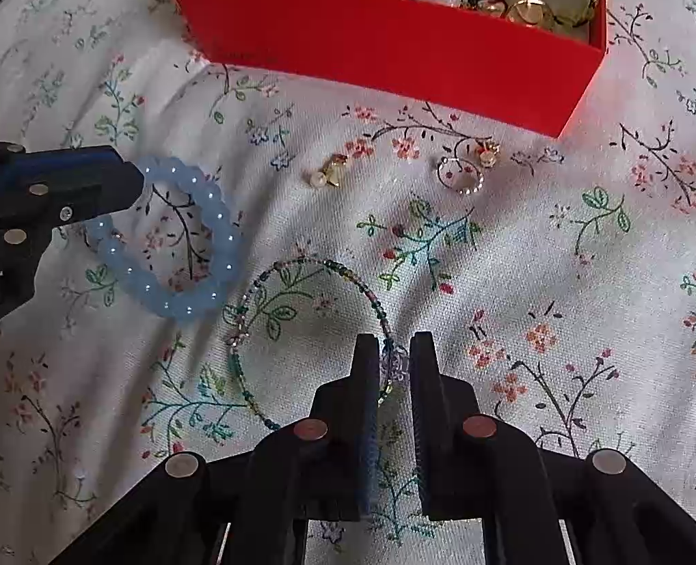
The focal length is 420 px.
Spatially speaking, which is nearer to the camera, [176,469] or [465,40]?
[176,469]

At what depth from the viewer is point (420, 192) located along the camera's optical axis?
15.7 centimetres

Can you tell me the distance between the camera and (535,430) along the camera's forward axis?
4.96 inches

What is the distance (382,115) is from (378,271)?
0.068 m

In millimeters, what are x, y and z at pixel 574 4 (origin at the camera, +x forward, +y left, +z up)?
(121, -87, 109)

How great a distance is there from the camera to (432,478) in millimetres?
67

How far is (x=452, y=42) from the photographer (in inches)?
5.04

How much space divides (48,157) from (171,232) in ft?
0.205

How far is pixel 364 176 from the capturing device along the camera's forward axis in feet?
0.522

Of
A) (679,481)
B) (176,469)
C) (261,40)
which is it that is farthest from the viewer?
(261,40)

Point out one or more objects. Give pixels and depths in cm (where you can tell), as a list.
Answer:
- box (395, 42): 13.8 cm
- ring (461, 177)
- thin green beaded bracelet (272, 273)

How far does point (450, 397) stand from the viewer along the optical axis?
89mm

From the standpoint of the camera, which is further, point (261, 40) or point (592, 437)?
point (261, 40)

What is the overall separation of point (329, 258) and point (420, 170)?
0.050 meters

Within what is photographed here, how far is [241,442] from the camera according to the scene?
143 mm

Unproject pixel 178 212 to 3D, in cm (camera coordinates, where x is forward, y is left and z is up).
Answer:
(16.8, 7.3, 2.8)

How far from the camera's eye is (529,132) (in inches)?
6.26

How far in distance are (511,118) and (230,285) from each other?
132 mm
